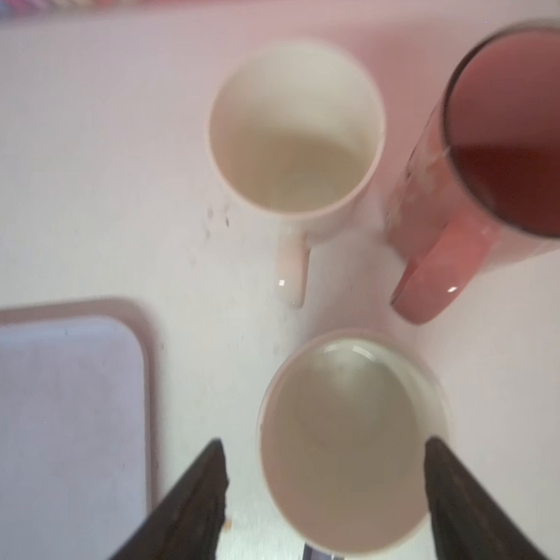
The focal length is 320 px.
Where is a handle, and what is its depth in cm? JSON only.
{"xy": [438, 275], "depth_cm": 12.9}
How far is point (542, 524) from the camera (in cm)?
21.0
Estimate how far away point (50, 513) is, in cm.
20.9
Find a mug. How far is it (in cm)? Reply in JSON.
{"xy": [298, 113], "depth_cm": 18.8}
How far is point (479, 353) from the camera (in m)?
0.226
